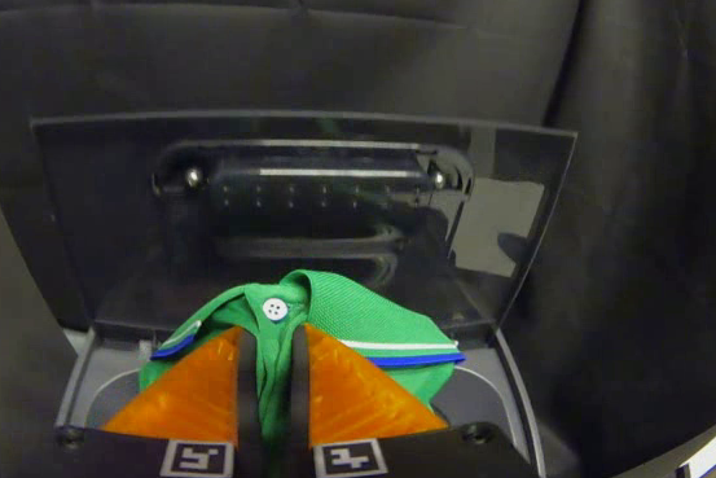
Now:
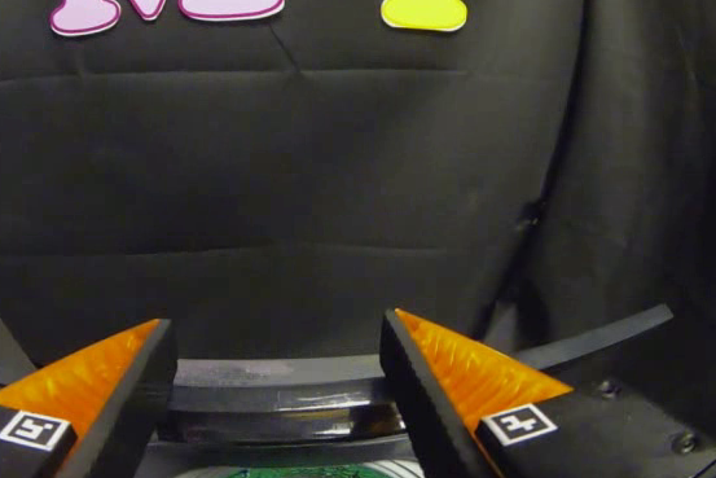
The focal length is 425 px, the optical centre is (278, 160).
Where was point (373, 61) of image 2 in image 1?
[377, 7]
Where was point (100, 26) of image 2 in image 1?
out of view
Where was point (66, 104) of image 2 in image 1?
[75, 33]
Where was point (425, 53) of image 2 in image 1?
[427, 5]
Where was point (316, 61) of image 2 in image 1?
[322, 3]
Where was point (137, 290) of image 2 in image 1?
[134, 222]
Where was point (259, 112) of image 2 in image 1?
[264, 48]
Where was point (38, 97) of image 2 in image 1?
[48, 26]
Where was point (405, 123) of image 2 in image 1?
[403, 70]
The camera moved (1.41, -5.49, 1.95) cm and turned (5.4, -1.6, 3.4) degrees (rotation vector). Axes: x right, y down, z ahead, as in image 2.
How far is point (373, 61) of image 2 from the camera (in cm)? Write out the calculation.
Same point in image 1: (377, 7)
Lens distortion: too large to triangulate
Estimated depth ≈ 62.8 cm
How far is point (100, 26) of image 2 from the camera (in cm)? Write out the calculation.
Same point in image 1: out of view, so can't triangulate
Estimated depth ≈ 56.5 cm
